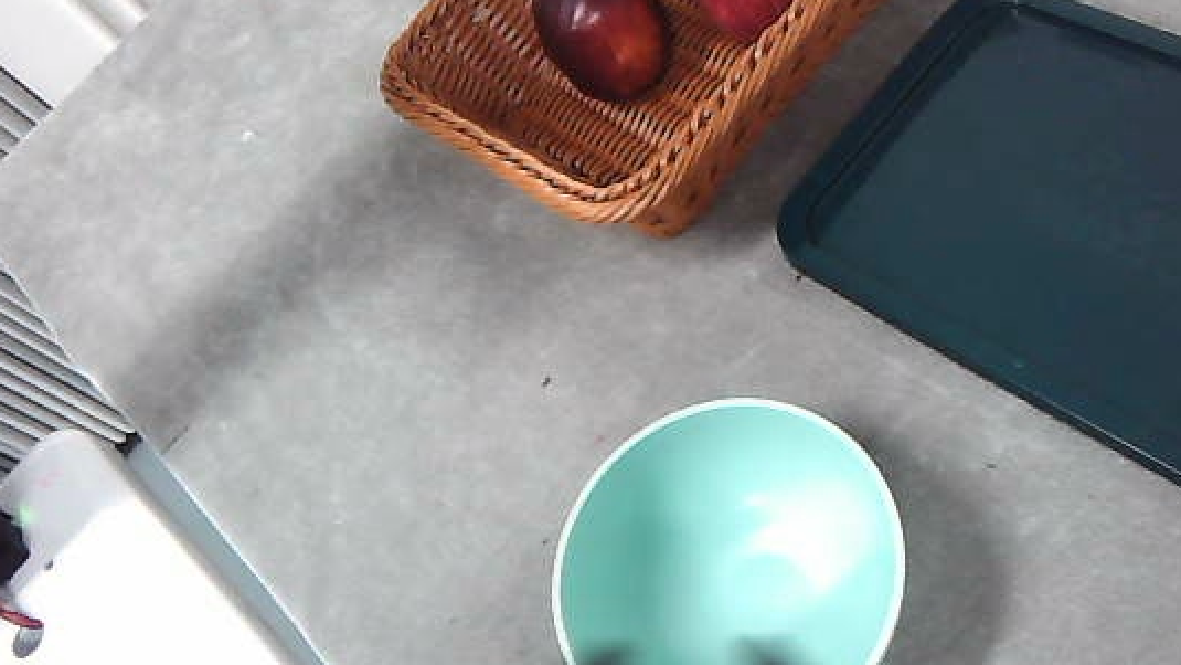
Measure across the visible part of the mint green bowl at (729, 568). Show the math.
Actual size ≈ 12.0 cm
Edges: (563, 658), (891, 494)
Apparent size = sqrt((891 - 563)^2 + (658 - 494)^2) = 367 px
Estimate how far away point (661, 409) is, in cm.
42.2
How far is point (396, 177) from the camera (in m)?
0.54
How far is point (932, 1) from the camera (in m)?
0.46
